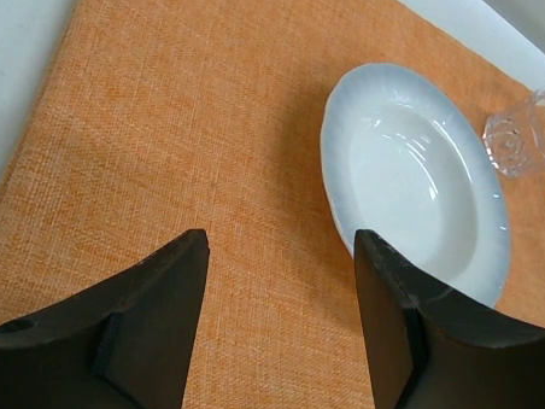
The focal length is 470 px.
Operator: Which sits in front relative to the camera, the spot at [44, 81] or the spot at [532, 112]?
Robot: the spot at [44, 81]
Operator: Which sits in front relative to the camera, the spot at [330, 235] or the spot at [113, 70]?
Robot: the spot at [113, 70]
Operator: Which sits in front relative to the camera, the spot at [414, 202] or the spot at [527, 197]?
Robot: the spot at [414, 202]
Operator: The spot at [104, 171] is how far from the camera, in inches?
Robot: about 8.7in
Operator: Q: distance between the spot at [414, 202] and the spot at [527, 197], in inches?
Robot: about 7.0in
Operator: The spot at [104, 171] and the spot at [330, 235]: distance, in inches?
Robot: about 5.4in
